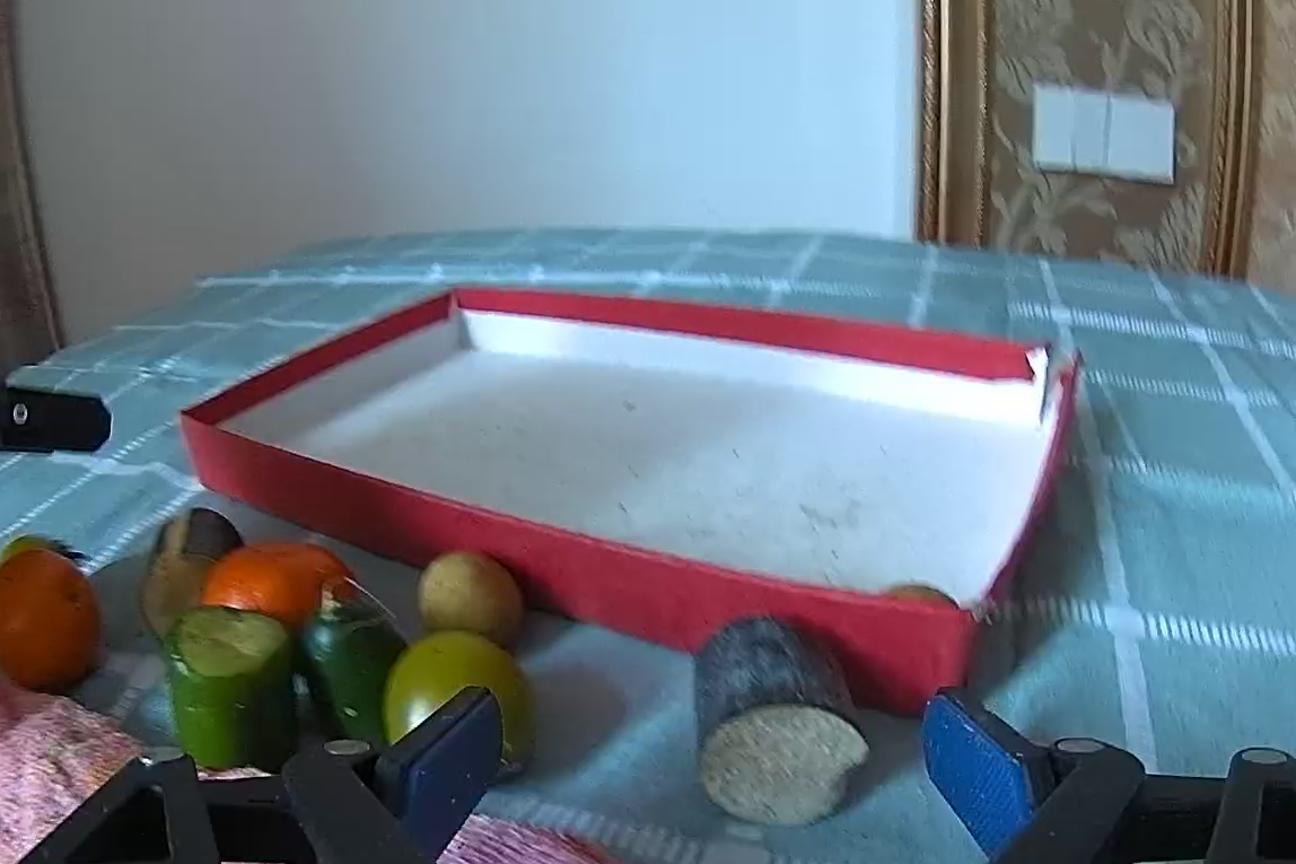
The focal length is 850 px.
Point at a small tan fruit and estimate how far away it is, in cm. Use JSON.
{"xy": [469, 591], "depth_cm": 21.0}
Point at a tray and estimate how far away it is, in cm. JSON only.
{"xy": [668, 468], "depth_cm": 31.2}
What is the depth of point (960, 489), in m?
0.289
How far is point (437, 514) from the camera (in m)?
0.231
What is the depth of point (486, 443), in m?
0.334
